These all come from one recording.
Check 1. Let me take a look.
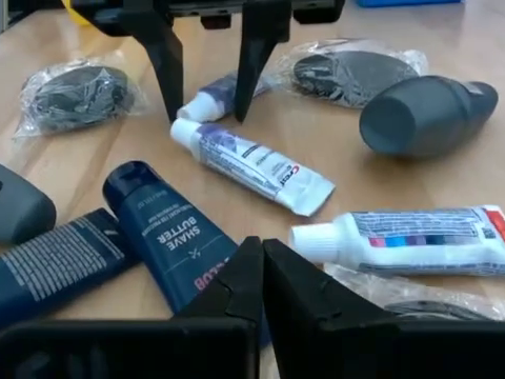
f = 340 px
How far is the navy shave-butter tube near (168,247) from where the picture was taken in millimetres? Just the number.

141

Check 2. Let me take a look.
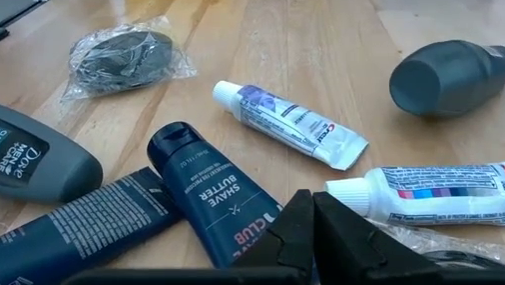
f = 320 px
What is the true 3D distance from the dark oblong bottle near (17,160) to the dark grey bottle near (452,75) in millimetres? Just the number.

230

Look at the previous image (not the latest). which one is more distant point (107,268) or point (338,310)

point (107,268)

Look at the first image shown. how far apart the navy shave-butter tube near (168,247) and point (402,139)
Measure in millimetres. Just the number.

129

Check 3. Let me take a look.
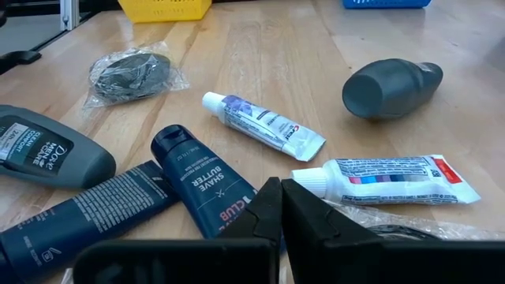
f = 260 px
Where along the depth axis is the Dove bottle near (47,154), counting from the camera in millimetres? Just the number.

162

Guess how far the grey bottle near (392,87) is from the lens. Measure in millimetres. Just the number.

174

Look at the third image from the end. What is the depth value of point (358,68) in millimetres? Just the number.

269

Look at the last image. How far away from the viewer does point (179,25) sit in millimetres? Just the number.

418

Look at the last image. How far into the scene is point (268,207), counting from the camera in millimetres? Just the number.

76

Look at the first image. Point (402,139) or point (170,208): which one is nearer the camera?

point (170,208)

